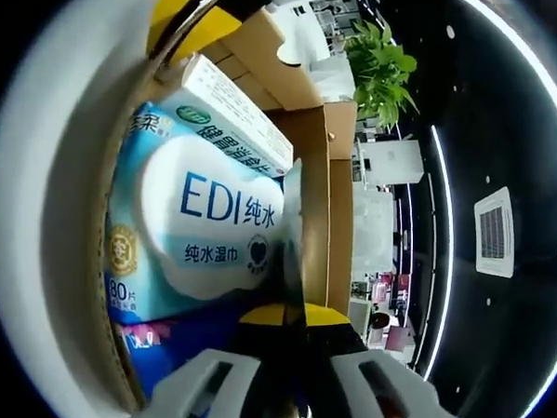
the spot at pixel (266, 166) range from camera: 151 mm
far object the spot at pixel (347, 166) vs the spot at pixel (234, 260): the spot at pixel (347, 166)
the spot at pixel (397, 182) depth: 4691 mm
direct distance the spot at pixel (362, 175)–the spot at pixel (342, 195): 4150 mm
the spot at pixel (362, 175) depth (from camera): 4021 mm
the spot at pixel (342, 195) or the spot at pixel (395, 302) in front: the spot at pixel (342, 195)
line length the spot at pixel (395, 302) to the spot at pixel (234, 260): 3647 mm
